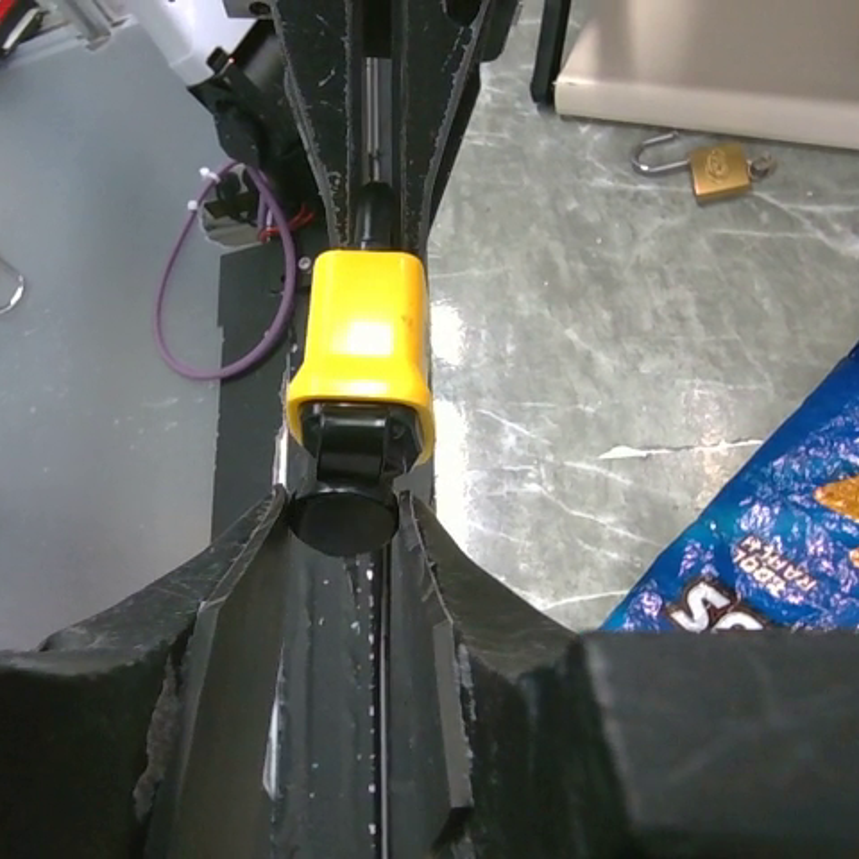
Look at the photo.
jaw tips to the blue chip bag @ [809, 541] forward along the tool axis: 9.5 cm
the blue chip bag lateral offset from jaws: right by 22.1 cm
